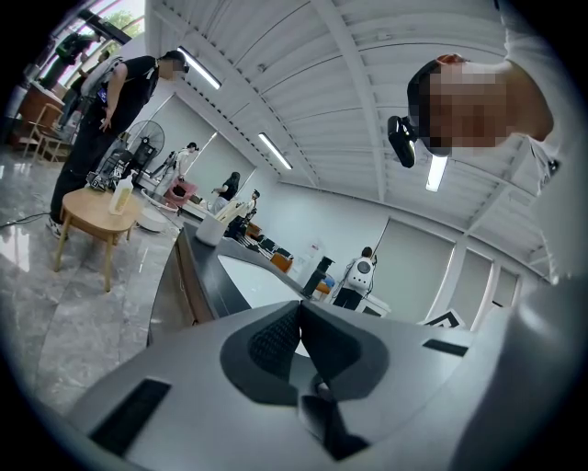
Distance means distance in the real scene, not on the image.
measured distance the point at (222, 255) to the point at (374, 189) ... 11 ft
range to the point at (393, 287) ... 8 ft
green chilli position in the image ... no green chilli in view
